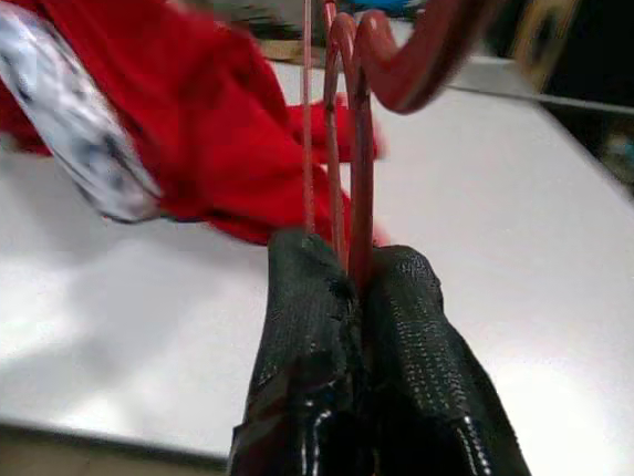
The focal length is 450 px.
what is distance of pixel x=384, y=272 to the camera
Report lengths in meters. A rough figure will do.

about 0.08 meters

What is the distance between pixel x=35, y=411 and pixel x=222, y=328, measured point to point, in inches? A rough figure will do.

about 4 inches

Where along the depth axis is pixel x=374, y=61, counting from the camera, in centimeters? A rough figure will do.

about 7 centimeters

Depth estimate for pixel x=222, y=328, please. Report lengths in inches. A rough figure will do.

about 11 inches

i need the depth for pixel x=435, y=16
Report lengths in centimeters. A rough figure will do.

about 5 centimeters

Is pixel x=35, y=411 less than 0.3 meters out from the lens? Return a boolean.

true

